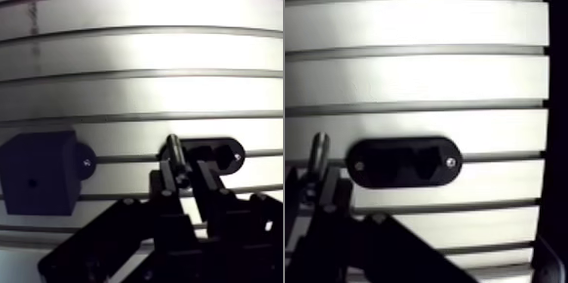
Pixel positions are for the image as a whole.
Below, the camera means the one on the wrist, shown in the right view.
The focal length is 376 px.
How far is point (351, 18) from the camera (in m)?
0.31
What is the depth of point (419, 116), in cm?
33.1
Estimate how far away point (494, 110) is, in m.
0.33
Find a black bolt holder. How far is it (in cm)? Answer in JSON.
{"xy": [403, 162], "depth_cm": 31.7}
